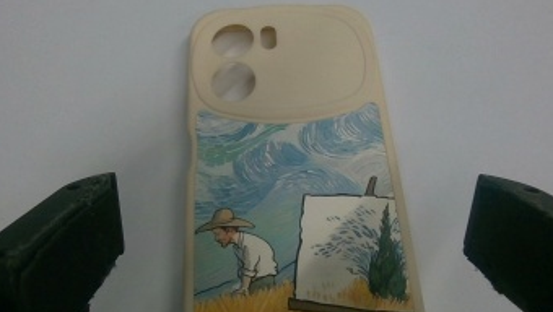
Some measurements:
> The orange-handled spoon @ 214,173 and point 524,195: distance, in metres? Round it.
I don't see any orange-handled spoon in this image.
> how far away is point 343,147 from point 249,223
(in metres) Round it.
0.05 metres
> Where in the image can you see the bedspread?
I don't see the bedspread anywhere in the frame.
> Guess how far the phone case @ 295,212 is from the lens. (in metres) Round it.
0.13 metres, roughly.
